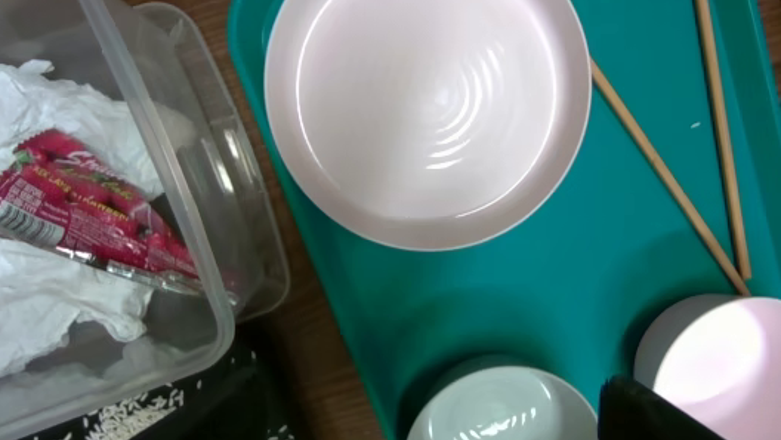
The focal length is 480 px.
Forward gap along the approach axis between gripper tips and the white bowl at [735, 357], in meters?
0.185
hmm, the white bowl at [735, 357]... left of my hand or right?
right
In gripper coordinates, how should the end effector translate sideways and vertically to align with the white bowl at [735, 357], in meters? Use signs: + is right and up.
(0.207, -0.156)
